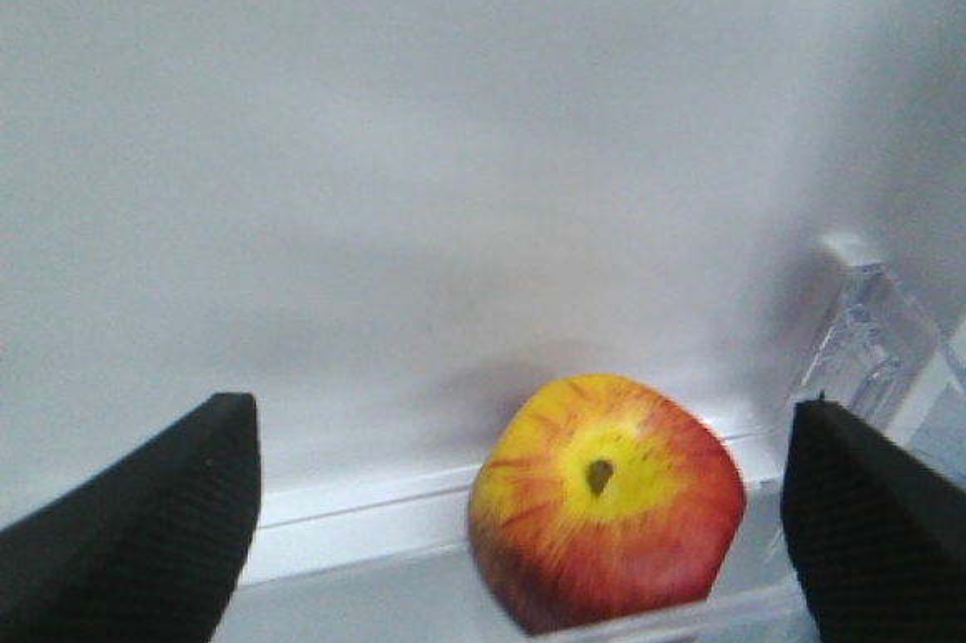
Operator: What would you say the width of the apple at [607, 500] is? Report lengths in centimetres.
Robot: About 7.0 cm
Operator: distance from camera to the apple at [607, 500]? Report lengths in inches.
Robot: About 7.8 in
